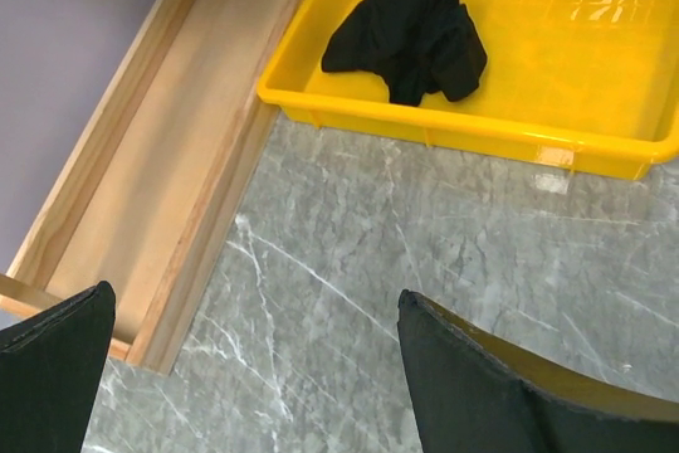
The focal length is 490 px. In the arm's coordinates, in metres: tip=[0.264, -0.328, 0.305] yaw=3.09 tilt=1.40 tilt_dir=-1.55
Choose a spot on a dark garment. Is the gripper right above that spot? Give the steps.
Dark garment: at (409, 33)
Where the gripper would land: (412, 429)
Offset right in the image ~ 0.050 m
Offset up in the image ~ 0.342 m
Image right, in the arm's axes = (cos(yaw), sin(yaw)) = (cos(3.09), sin(3.09)) = (-0.999, 0.052)
Image up, in the arm's axes = (-sin(yaw), cos(yaw)) = (-0.052, -0.999)
Move = offset right * image right + offset up * image up = 0.050 * (-0.999, 0.052) + 0.342 * (-0.052, -0.999) = (-0.068, -0.339) m
New position = tip + move = (0.264, -0.328) + (-0.068, -0.339) = (0.196, -0.667) m
Length of the move = sqrt((-0.068)**2 + (-0.339)**2) = 0.346 m
Lined up (within 0.02 m)? 0.346 >= 0.02, so no
